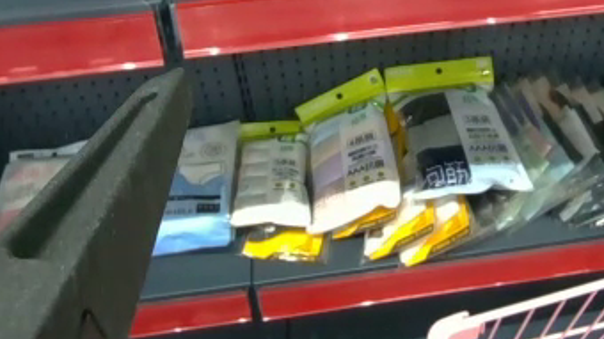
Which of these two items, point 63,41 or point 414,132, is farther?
point 414,132

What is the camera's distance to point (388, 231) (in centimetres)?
73.8

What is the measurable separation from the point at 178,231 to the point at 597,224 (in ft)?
1.790

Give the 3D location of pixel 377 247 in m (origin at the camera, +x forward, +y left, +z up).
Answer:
(0.743, -0.096, -0.097)

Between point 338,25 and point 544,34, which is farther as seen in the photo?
point 544,34

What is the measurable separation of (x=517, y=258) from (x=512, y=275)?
0.104 feet

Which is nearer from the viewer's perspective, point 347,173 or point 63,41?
point 63,41

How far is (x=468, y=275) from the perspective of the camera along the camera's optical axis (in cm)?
74.8

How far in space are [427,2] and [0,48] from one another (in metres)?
0.304

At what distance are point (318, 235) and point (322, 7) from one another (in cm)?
40.8

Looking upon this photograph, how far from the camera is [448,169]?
717 mm

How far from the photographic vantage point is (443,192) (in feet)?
2.323

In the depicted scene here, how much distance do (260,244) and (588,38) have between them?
59.2 centimetres

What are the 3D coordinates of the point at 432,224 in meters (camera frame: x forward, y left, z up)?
(0.718, -0.162, -0.068)

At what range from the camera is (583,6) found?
16.82 inches

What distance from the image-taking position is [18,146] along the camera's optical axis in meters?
0.929

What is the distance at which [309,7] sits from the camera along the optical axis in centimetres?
41.4

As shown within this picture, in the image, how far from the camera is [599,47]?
2.878ft

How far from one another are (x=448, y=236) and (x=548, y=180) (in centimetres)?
16.3

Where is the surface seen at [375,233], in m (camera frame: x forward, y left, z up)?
(0.748, -0.095, -0.080)

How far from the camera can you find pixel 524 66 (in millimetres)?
893
